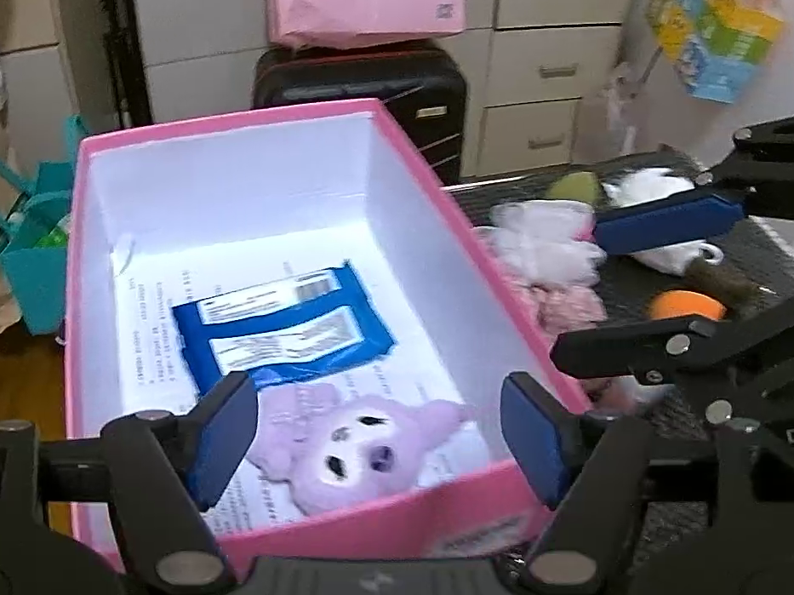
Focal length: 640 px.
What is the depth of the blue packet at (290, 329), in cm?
40.2
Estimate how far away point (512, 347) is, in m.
0.294
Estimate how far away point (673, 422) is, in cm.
34.8
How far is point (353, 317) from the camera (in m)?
0.394
